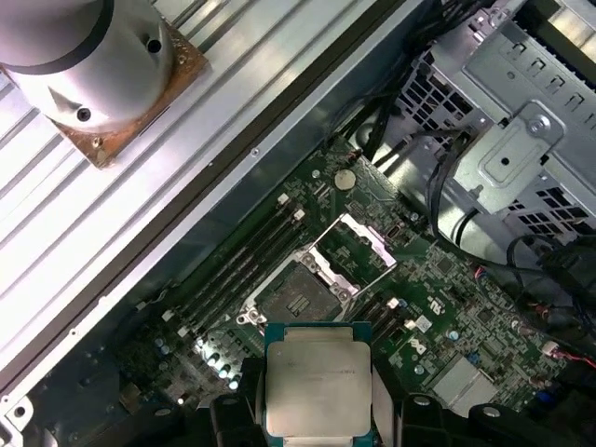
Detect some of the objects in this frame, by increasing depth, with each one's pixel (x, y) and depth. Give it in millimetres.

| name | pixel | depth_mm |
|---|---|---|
| silver metal computer case | [530, 169] | 267 |
| green computer motherboard | [336, 240] | 346 |

